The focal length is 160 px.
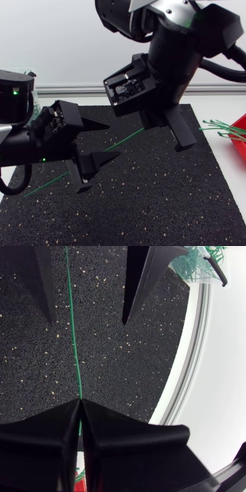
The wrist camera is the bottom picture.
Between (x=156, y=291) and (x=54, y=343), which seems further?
(x=156, y=291)

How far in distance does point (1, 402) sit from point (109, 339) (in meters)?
0.277

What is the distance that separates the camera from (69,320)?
0.285 m

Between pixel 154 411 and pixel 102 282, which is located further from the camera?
pixel 154 411

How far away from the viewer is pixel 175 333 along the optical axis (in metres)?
0.459

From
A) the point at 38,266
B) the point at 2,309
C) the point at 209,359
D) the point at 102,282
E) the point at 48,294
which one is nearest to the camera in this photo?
the point at 38,266

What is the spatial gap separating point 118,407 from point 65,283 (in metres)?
0.326

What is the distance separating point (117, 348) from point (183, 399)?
33.5 centimetres

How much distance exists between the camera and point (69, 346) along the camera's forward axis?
0.300 metres

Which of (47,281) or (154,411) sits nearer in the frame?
(47,281)

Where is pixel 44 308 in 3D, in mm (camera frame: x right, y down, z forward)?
(-54, -44, 94)

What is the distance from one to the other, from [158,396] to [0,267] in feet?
1.765

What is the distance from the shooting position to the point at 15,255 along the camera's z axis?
5.6 centimetres

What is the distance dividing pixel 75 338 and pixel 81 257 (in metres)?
0.183

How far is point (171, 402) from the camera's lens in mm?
546

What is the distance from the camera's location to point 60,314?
10.75 inches

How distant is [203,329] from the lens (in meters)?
0.518

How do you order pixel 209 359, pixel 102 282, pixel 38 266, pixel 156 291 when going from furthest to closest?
pixel 209 359 > pixel 156 291 > pixel 102 282 > pixel 38 266

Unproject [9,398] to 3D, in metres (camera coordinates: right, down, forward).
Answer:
(-0.229, 0.067, 0.256)

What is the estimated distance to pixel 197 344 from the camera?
51.3 cm

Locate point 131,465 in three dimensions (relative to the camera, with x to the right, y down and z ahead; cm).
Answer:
(0.4, 2.7, 3.8)

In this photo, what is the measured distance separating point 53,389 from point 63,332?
123mm

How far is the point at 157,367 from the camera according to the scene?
17.63 inches
